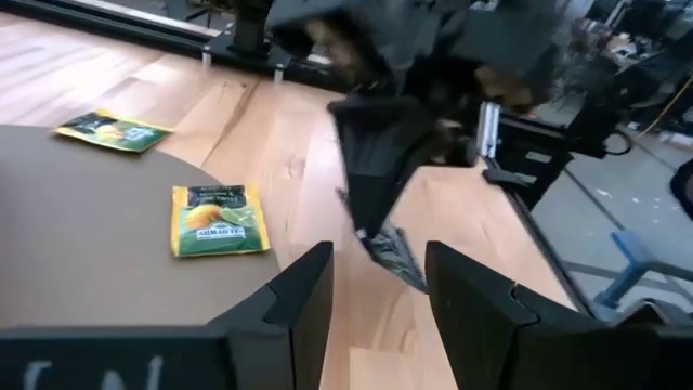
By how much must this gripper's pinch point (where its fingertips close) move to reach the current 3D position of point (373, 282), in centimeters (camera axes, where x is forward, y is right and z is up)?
(14.8, 0.7, -4.3)

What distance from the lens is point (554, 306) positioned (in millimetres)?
64

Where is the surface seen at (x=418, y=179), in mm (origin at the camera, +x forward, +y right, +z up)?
(398, 78, 21)

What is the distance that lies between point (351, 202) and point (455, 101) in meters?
0.090

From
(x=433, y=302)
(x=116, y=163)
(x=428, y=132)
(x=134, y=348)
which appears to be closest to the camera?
(x=134, y=348)

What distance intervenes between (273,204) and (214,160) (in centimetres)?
7.9

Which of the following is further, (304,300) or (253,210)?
(253,210)

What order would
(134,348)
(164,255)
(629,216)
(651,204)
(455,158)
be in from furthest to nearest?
(651,204), (629,216), (455,158), (164,255), (134,348)

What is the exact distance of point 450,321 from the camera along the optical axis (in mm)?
85

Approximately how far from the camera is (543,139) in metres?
0.598

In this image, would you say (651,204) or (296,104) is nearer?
(296,104)

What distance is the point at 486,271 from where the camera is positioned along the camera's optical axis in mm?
81

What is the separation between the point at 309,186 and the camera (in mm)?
334

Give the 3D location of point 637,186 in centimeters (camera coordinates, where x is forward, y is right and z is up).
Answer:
(286.9, 238.2, 9.2)

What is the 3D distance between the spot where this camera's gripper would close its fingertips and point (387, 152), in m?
0.099

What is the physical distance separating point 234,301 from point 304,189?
13.9cm

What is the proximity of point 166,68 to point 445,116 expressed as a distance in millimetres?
418

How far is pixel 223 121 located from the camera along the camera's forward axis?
393 mm

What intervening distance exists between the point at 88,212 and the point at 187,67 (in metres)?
0.321

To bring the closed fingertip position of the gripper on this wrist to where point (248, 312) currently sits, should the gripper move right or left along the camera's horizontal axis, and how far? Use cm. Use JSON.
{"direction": "left", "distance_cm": 2.9}

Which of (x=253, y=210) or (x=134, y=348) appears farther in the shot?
(x=253, y=210)

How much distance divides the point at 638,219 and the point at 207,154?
9.688 feet

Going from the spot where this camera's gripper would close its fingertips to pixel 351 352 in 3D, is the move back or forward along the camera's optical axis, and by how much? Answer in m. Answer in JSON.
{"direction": "forward", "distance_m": 0.099}

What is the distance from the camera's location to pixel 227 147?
35.3cm

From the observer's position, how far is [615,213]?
7.776 ft

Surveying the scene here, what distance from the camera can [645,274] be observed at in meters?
0.673

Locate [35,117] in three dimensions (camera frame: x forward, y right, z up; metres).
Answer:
(0.314, -0.284, 0.073)
